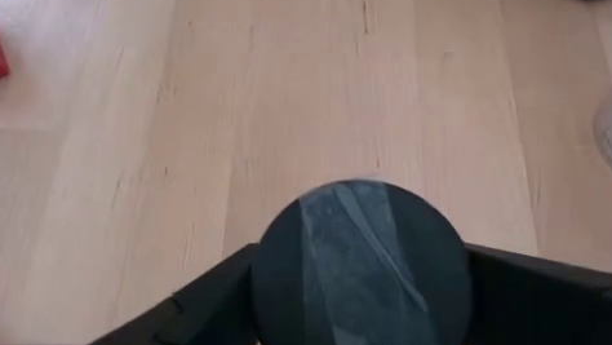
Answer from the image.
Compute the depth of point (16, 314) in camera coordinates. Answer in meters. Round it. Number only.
0.19
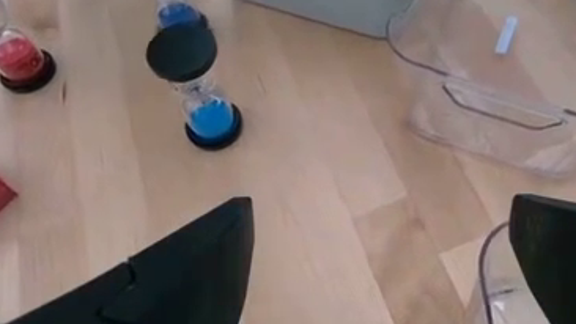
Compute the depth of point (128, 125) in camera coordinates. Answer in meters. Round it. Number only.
0.44
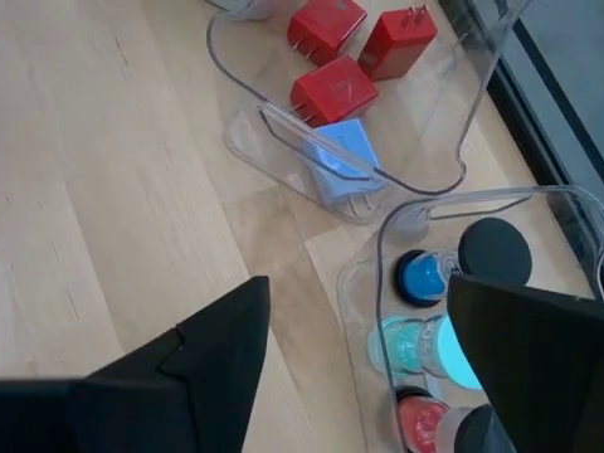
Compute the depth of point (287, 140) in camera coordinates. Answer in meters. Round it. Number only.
0.34
